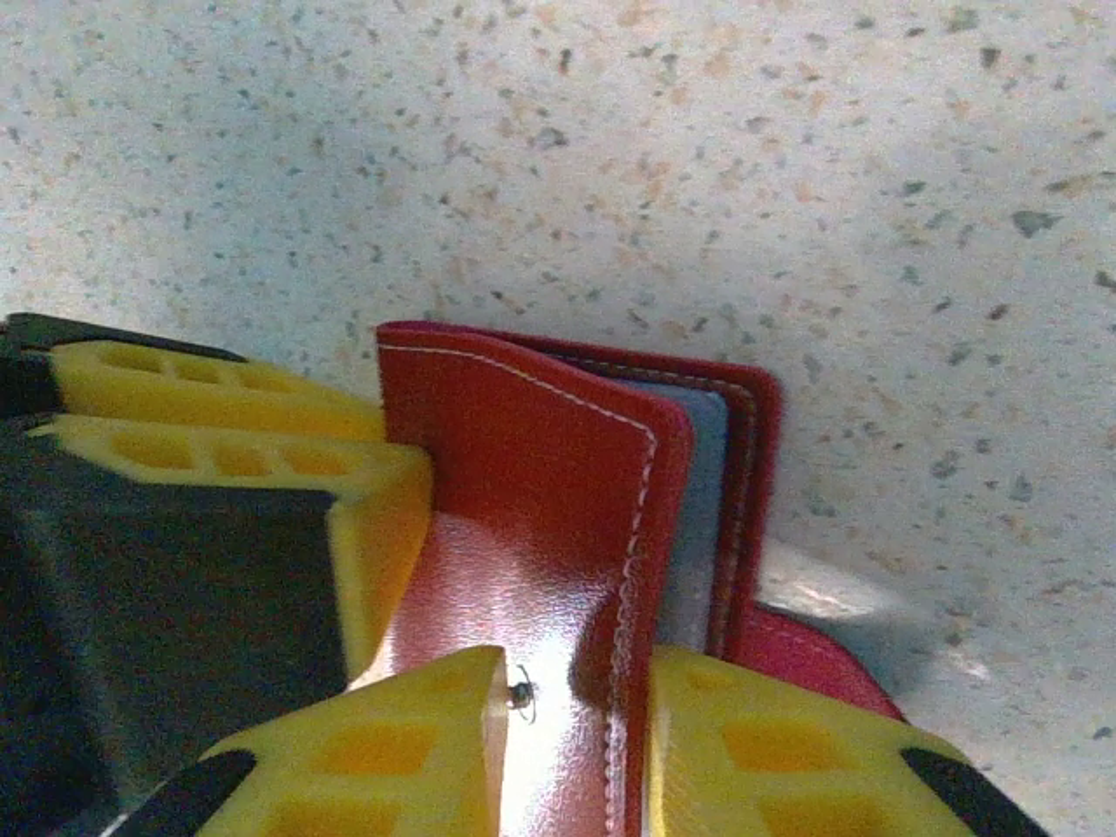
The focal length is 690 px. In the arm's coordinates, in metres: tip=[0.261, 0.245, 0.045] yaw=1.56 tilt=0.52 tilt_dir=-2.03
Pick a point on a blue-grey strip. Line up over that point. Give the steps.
Blue-grey strip: at (698, 504)
Going straight down, the gripper lands at: (602, 642)
Offset right in the picture ≈ 0.010 m
Offset up in the picture ≈ 0.019 m
Picture right, in the arm's axes = (cos(yaw), sin(yaw)) = (cos(1.56), sin(1.56)) = (0.011, 1.000)
Picture up, in the arm's axes = (-sin(yaw), cos(yaw)) = (-1.000, 0.011)
Move = offset right · picture right + offset up · picture up = 0.010 · (0.011, 1.000) + 0.019 · (-1.000, 0.011) = (-0.019, 0.010) m
Target = tip + move = (0.261, 0.245) + (-0.019, 0.010) = (0.242, 0.255) m
Distance to move = √((-0.019)² + 0.010²) = 0.021 m
Already lined up (within 0.02 m)? 0.021 ≥ 0.02, so no
